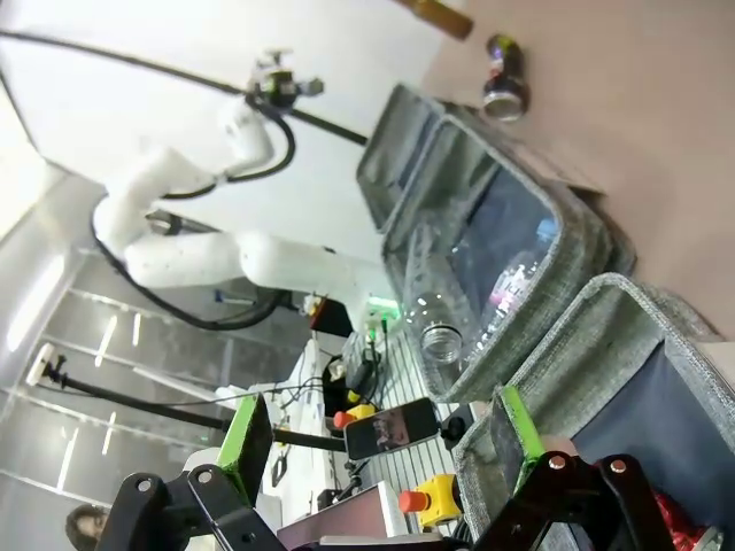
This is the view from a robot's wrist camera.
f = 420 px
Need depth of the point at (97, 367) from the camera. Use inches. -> 105.7
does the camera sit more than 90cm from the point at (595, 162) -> No
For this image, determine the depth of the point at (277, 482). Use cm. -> 123.6
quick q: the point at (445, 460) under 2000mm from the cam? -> Yes
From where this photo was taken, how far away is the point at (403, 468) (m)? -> 0.787
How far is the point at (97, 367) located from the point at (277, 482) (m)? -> 2.288
